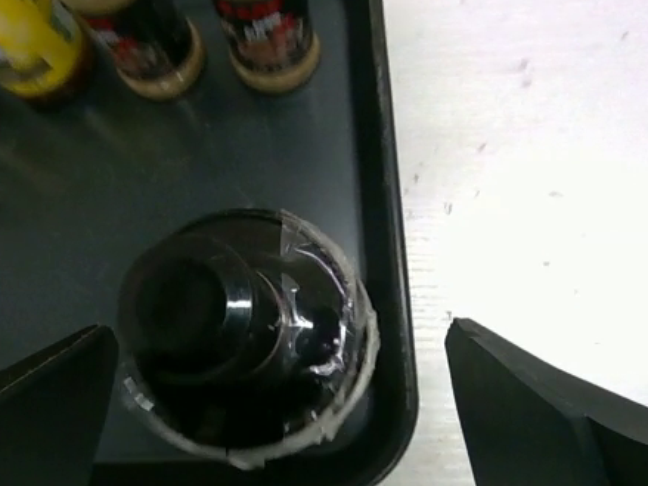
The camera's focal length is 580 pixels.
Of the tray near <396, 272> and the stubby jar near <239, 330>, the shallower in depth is the stubby jar.
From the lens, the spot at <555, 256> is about 23.6 centimetres away.
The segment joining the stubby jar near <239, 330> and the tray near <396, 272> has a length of 12.3 centimetres.
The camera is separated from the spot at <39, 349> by 24.1 centimetres.
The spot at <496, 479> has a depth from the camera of 11.3 centimetres.
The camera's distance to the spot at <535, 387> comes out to 9.7 centimetres.
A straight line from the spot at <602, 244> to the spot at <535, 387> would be 16.1 centimetres long.
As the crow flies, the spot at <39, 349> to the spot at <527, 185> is 21.7 centimetres.
